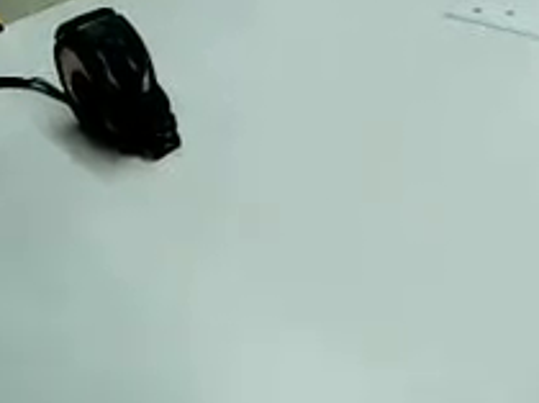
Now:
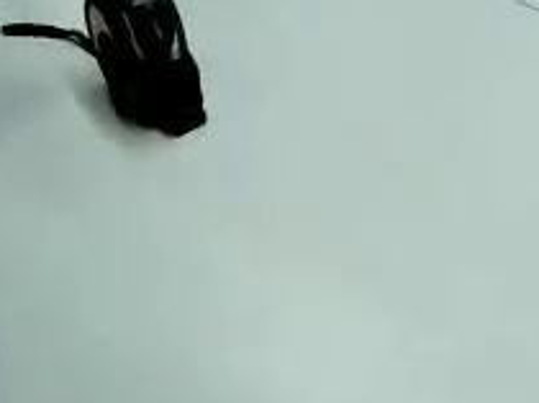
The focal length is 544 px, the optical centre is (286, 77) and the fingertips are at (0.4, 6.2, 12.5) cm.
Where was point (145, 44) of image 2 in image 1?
[120, 77]
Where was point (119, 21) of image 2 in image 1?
[94, 59]
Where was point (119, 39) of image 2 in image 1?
[94, 75]
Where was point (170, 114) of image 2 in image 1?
[149, 139]
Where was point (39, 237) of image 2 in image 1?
[23, 274]
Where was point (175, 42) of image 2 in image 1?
[146, 75]
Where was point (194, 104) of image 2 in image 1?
[170, 129]
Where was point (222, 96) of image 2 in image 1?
[191, 126]
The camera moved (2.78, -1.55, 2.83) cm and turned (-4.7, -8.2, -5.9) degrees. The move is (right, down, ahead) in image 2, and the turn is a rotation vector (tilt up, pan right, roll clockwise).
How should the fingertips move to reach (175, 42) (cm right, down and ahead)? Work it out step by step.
Match in image 1: (146, 75)
Lens distortion: small
Corrected for the turn = (146, 75) rotated by (4.7, 8.2, 5.9) degrees = (229, 21)
Shift in x = 229 - 175 = 54 px
Pixels from centre = 229 - 286 = -57 px
Depth = (focal length · move right - pixels from centre · move ahead) / shift = (544 · 2.78 - (-57) · 2.83) / 54 = (1512.32 - (-161.31)) / 54 = 1673.63 / 54 = 31.0 cm
Right of the camera = (x - centre x) · depth / focal length = (175 - 286) · 31.0 / 544 = -6.3 cm
Down from the camera = (y - centre y) · depth / focal length = (42 - 77) · 31.0 / 544 = -2.0 cm
From the fingertips = (right, down, depth) - fingertips = (-6.3, -2.0, 31.0) - (0.4, 6.2, 12.5) = (-6.7, -8.2, 18.5) cm
Is that point where the fingertips would close? no
